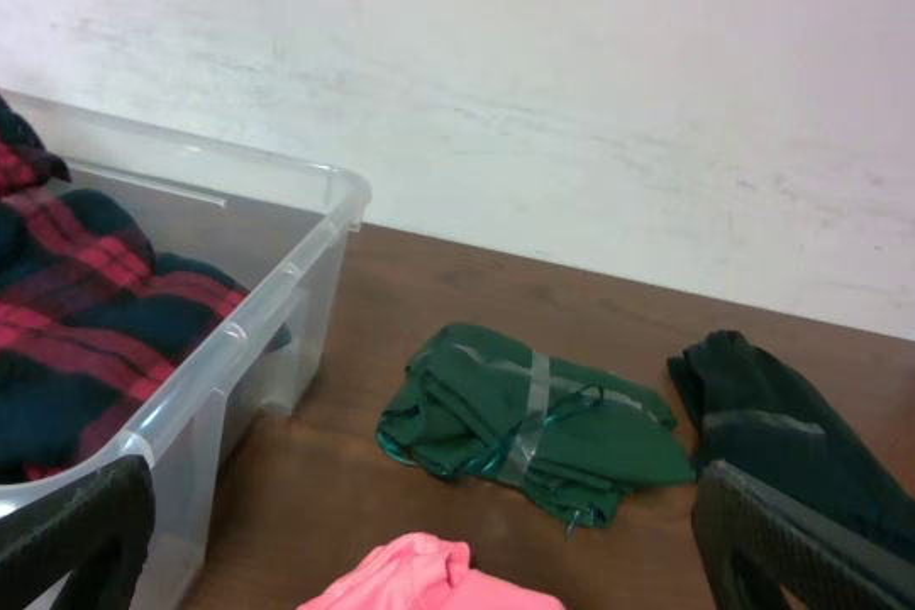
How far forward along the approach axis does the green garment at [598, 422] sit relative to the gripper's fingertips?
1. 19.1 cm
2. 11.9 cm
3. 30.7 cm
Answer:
1
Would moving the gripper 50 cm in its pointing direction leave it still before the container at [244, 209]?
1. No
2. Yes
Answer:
1
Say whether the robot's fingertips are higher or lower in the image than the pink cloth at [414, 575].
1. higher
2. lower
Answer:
1
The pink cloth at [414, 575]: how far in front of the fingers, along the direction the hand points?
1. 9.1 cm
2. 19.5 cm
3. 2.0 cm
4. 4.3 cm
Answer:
1
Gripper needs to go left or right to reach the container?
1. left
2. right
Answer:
1
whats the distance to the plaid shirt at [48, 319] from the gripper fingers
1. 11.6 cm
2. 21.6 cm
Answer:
2
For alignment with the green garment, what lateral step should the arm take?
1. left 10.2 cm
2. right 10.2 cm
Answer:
2
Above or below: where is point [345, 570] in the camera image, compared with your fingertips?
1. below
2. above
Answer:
1
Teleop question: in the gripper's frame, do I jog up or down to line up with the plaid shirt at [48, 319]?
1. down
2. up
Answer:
1
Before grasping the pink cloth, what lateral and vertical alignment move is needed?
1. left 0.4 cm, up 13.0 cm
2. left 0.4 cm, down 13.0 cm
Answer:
2
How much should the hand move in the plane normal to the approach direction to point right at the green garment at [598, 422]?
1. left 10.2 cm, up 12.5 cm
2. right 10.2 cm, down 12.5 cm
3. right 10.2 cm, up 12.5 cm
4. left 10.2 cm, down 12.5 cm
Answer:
2
